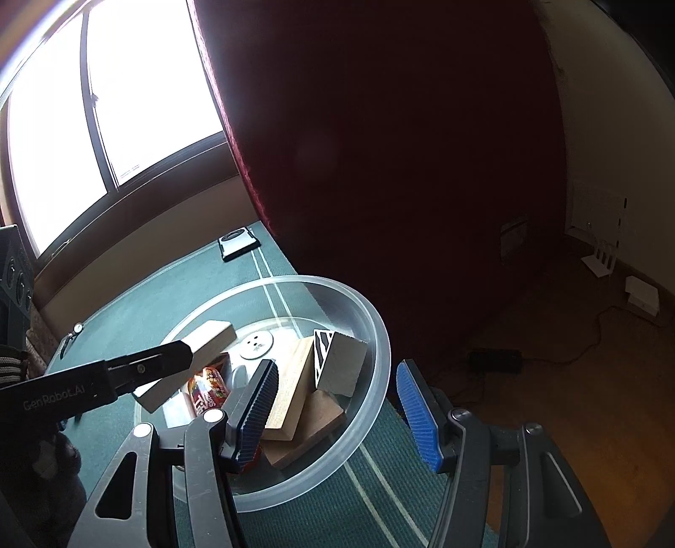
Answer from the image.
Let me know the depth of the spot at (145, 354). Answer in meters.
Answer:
0.116 m.
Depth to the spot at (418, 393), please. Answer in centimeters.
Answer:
9.2 cm.
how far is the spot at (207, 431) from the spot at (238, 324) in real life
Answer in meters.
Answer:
0.223 m.
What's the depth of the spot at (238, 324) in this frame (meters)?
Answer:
0.278 m.
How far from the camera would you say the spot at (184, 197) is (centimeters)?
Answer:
63.4 cm.
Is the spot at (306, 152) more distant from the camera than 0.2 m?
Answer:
Yes.
